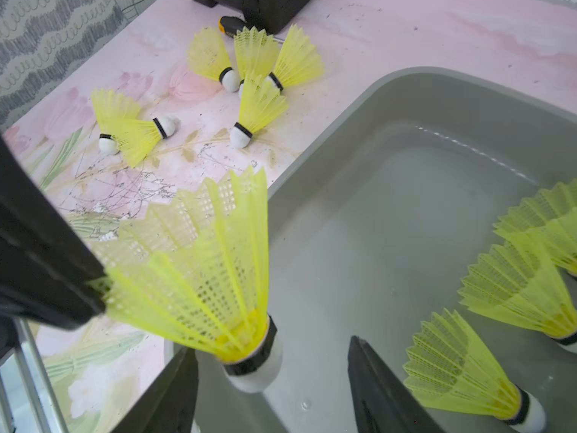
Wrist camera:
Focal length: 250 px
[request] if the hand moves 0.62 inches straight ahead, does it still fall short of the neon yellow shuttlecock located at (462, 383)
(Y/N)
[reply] Y
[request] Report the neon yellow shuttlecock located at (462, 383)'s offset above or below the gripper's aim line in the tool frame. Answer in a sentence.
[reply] The up/down offset of the neon yellow shuttlecock located at (462, 383) from the tool axis, in the tool frame, is 2.9 inches down.
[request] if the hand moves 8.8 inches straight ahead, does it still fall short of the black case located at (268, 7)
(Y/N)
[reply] Y
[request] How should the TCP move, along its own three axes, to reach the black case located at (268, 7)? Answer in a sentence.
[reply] Measured from the fingertips in the gripper frame, the black case located at (268, 7) lies 0.3 inches left, 6.7 inches up and 15.0 inches forward.
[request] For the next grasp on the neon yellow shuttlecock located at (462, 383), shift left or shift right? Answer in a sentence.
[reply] For alignment with the neon yellow shuttlecock located at (462, 383), the direction of travel is right.
